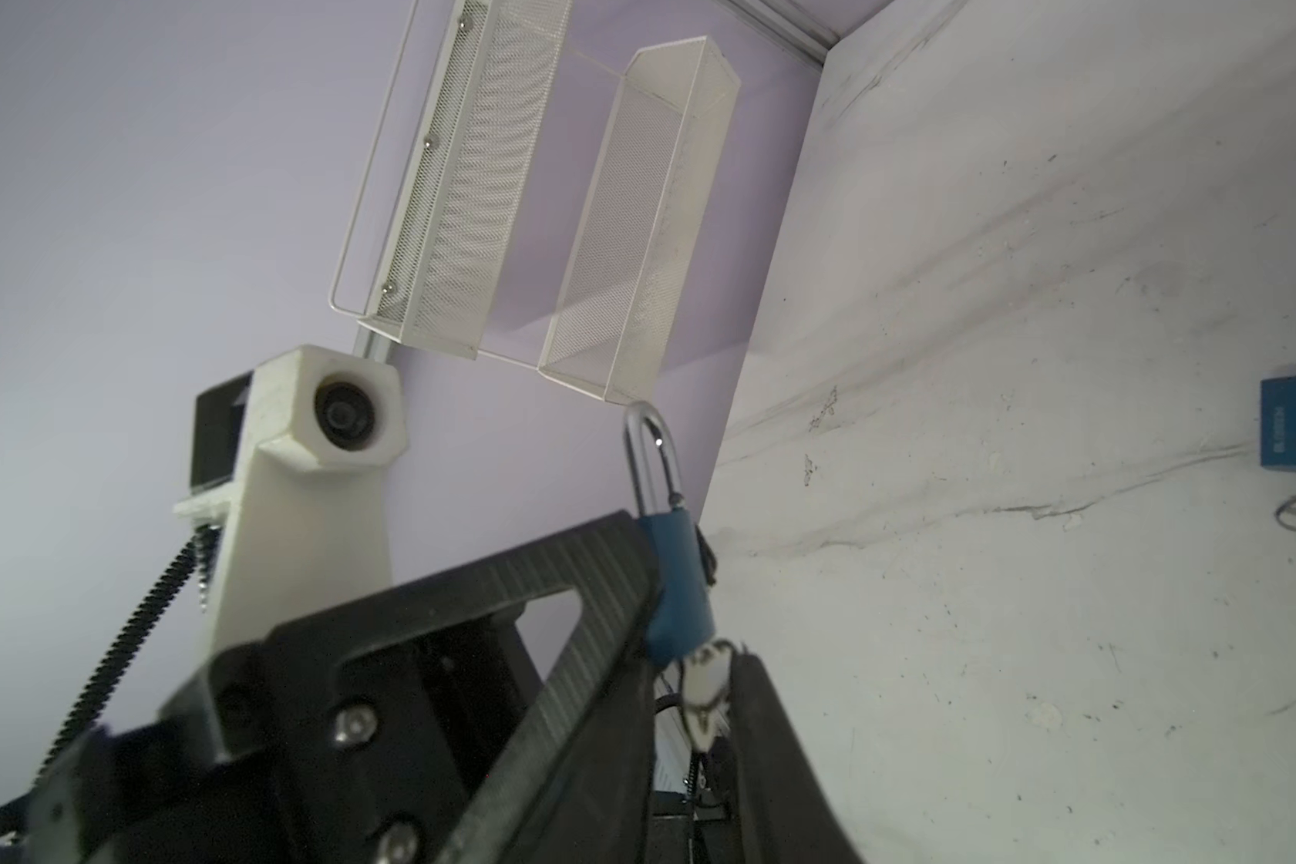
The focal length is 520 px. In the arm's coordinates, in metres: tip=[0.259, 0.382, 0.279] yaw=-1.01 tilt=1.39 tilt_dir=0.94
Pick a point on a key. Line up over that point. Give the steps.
Key: at (708, 684)
Where the gripper would land: (680, 683)
Error right in the image ≈ 0.002 m
Error up in the image ≈ 0.000 m
Image right, in the arm's axes = (cos(yaw), sin(yaw)) = (cos(-1.01), sin(-1.01)) = (0.532, -0.847)
Image up, in the arm's axes = (-sin(yaw), cos(yaw)) = (0.847, 0.532)
Move = error right * image right + error up * image up = 0.002 * (0.532, -0.847) + 0.000 * (0.847, 0.532) = (0.001, -0.002) m
Target = tip + move = (0.259, 0.382) + (0.001, -0.002) = (0.260, 0.380) m
Length of the move = sqrt(0.001^2 + (-0.002)^2) = 0.002 m
Lined up before moving (within 0.02 m)? 0.002 < 0.02, so yes
